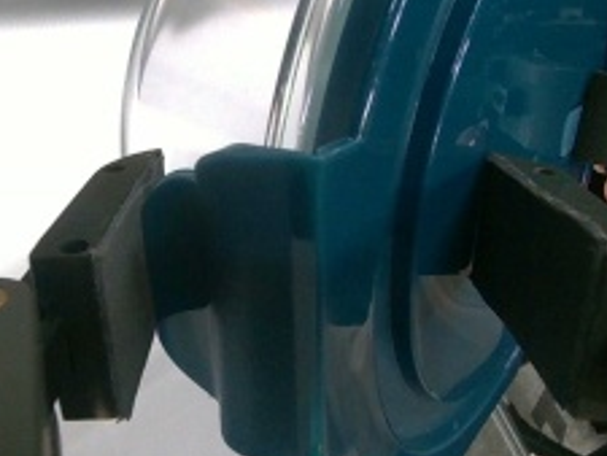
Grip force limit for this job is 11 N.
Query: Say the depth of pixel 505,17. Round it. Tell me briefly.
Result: About 10 cm from the camera.
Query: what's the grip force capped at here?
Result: Grip force is capped at 11 N.
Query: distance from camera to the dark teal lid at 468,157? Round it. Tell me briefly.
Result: Somewhere near 10 cm.
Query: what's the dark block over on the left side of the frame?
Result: It's one of the gripper's black fingers.
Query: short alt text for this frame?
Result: Gripper jaws around a teal-rimmed clear object
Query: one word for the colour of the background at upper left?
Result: White
